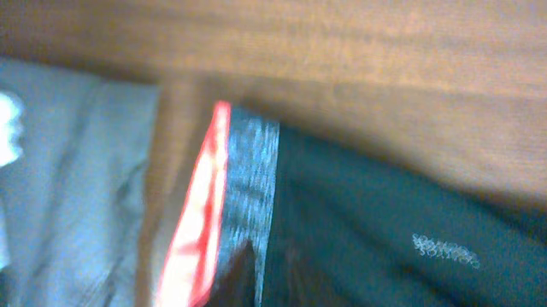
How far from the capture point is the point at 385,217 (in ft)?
0.717

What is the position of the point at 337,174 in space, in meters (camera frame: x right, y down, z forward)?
(0.048, 0.016, 0.215)

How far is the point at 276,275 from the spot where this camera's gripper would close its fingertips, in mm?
141

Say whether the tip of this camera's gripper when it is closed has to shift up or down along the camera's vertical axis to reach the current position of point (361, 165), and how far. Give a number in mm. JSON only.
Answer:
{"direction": "up", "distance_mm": 25}

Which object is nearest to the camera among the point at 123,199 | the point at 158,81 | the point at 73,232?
the point at 73,232

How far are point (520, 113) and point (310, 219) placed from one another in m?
0.188

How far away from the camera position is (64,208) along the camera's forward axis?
0.662 ft

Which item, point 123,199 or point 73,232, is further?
point 123,199

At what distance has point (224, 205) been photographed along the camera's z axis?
210 millimetres

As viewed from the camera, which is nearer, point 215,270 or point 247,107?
point 215,270

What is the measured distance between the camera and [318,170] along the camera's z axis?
21.5 cm

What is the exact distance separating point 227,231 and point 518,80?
259 mm

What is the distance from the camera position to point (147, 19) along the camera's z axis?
0.248 meters

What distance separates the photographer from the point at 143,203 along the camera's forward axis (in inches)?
9.29

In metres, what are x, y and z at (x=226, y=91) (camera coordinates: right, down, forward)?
(-0.042, -0.054, 0.240)

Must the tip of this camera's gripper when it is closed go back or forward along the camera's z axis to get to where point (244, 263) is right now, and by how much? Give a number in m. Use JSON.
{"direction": "back", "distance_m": 0.020}

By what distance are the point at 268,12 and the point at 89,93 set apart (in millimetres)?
161

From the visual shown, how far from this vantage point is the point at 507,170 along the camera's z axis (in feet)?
0.715

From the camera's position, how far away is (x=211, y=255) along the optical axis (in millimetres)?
211

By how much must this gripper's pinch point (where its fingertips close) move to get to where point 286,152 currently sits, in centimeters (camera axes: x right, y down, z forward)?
(1.0, -3.5, 11.4)

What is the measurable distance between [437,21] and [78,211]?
0.318 meters

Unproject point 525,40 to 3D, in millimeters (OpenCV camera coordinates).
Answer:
(201, -91, 221)

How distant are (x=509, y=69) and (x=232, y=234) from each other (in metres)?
0.257

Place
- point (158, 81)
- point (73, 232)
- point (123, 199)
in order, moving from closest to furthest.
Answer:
1. point (73, 232)
2. point (123, 199)
3. point (158, 81)

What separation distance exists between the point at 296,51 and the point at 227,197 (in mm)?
134

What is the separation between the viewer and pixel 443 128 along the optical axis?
223 millimetres
